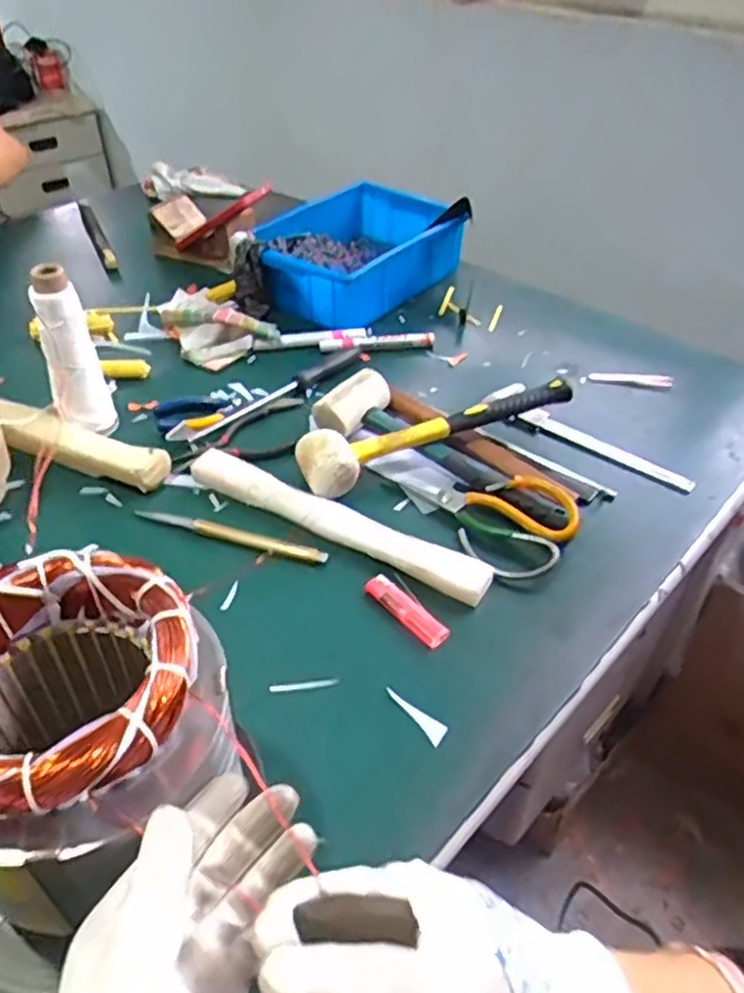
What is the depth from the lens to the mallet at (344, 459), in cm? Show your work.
Edge pixels: (306, 484), (560, 377)
True size parallel to the image plane ≈ 27.6 cm
Apparent size = √((560 − 306)² + (484 − 377)²) = 276 px
Focal length ≈ 710 px
Depth = focal length × true size ÷ apparent size = 710 × 27.6 ÷ 276 = 71.0 cm
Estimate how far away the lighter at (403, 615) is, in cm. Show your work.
Edge pixels: (370, 579), (443, 643)
True size parallel to the image plane ≈ 7.7 cm
Apparent size = √((443 − 370)² + (643 − 579)²) = 97 px
Depth = focal length × true size ÷ apparent size = 710 × 7.7 ÷ 97 = 56.4 cm
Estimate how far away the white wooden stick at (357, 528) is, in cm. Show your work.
Edge pixels: (196, 458), (488, 589)
True size parallel to the image plane ≈ 28.4 cm
Apparent size = √((488 − 196)² + (589 − 458)²) = 320 px
Depth = focal length × true size ÷ apparent size = 710 × 28.4 ÷ 320 = 63.0 cm
